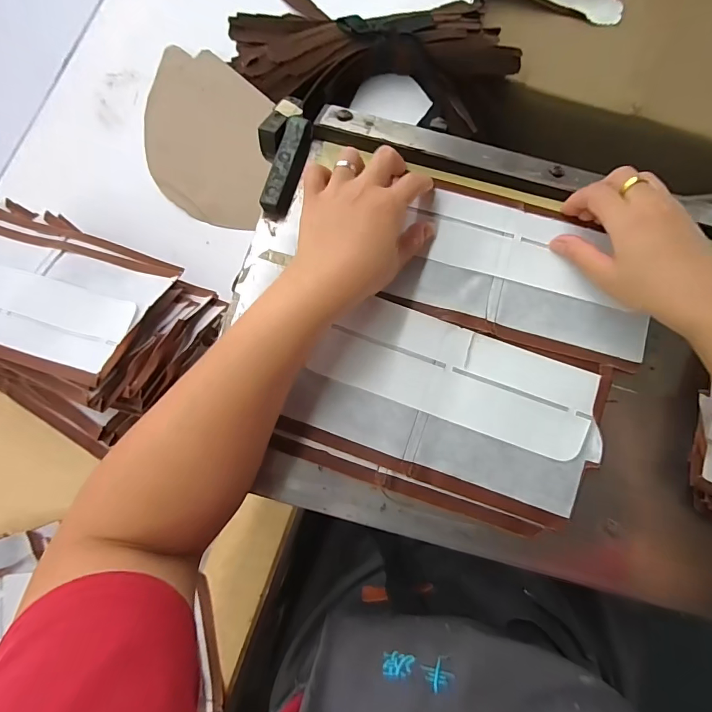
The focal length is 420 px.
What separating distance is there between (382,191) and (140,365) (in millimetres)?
214

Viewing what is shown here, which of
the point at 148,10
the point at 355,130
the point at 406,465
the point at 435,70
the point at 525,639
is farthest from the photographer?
the point at 148,10

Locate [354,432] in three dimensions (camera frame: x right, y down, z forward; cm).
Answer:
(0.0, 5.4, 30.3)

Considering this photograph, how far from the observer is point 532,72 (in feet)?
1.649

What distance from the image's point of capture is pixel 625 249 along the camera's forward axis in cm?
26.6

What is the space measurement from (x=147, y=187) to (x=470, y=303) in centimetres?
39.8

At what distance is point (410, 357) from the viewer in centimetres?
30.9

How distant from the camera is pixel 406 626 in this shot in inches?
10.07

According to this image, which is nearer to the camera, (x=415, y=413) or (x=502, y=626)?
(x=415, y=413)

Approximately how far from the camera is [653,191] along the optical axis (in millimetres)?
271

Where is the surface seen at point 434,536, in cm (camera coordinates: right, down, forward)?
(5.6, 12.6, 29.4)

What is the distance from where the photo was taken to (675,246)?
0.813 ft

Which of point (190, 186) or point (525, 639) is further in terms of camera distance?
point (190, 186)

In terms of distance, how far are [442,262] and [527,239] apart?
71mm

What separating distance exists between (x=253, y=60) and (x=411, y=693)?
59.4 centimetres

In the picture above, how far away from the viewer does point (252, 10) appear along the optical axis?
1.657 feet

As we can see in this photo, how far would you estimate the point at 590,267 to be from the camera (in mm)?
288

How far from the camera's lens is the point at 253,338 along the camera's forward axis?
0.246 metres

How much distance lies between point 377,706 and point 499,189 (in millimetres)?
345

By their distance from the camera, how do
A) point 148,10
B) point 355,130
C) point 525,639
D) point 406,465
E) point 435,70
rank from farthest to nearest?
point 148,10 > point 435,70 > point 525,639 > point 355,130 > point 406,465

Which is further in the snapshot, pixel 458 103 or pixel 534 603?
pixel 458 103

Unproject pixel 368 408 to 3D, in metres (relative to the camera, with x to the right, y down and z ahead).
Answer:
(0.010, 0.038, 0.305)

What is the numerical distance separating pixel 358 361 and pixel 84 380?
0.197 m
